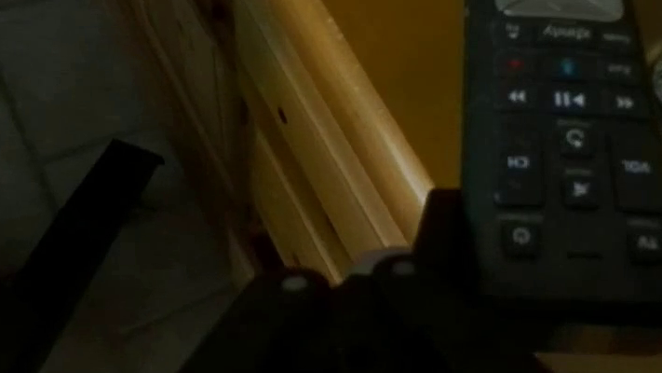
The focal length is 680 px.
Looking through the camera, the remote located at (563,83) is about 0.15 m away.
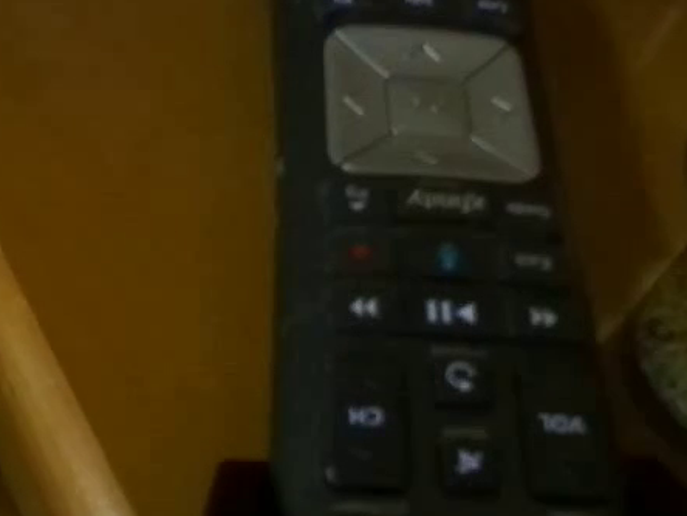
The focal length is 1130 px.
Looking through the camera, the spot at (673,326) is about 0.21 m away.
